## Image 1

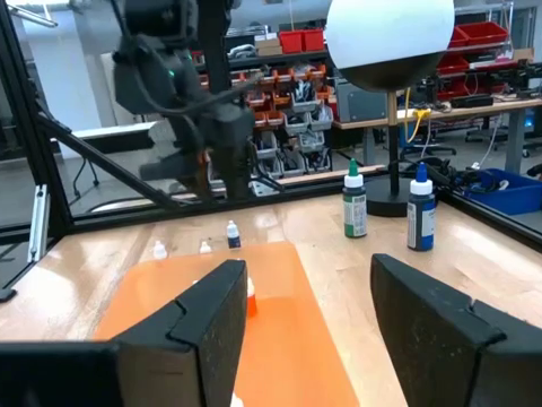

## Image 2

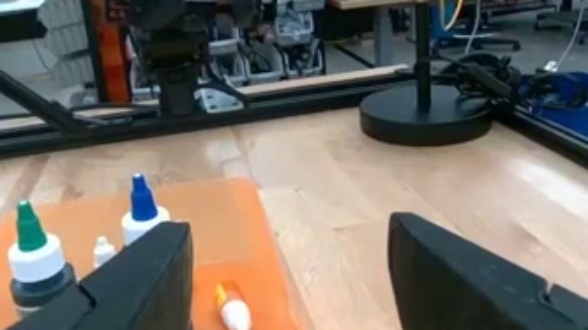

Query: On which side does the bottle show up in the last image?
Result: Left.
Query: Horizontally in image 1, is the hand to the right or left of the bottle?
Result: Left.
